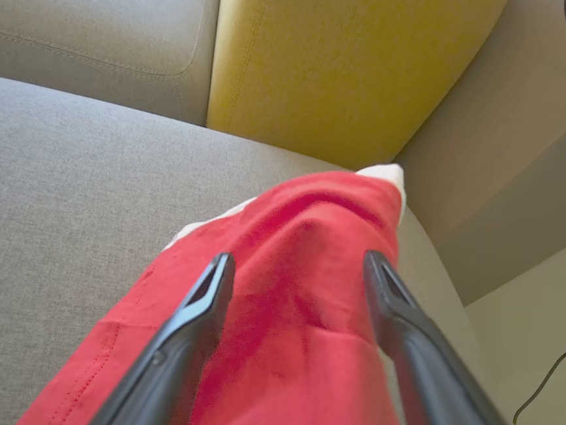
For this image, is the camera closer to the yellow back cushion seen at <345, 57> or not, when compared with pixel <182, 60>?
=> Yes
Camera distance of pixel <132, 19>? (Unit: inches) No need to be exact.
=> 20 in
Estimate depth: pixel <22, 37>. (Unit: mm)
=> 419 mm
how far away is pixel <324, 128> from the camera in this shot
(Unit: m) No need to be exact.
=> 0.48 m
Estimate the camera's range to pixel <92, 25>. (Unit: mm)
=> 478 mm
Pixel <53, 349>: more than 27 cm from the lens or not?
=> No
